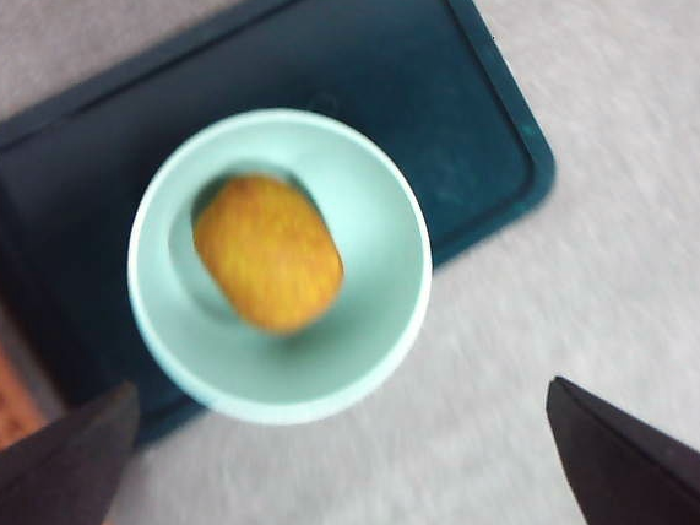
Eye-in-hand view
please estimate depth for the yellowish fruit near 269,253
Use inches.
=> 9.3 inches.
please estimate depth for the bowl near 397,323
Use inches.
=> 9.5 inches.
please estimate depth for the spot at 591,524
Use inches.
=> 4.2 inches.
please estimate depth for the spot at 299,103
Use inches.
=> 11.2 inches.
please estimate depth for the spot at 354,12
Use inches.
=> 11.4 inches.
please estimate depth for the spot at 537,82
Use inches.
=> 12.1 inches.
